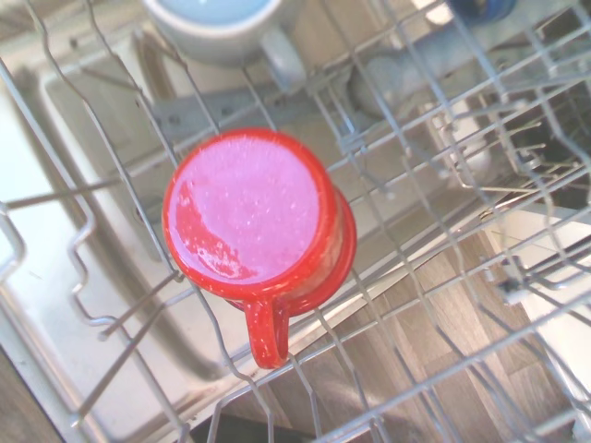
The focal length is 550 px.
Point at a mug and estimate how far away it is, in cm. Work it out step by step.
Position in the image: (256, 216)
Edges: (201, 287), (331, 182)
Span in the image = sqrt((331 - 201)^2 + (287 - 182)^2) = 167 px
Actual span ≈ 7.4 cm
Distance = focal length * actual span / span in the image = 550 * 7.4 / 167 = 24.4 cm
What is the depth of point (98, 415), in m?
0.581
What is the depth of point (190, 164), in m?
0.254
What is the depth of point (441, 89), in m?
0.361
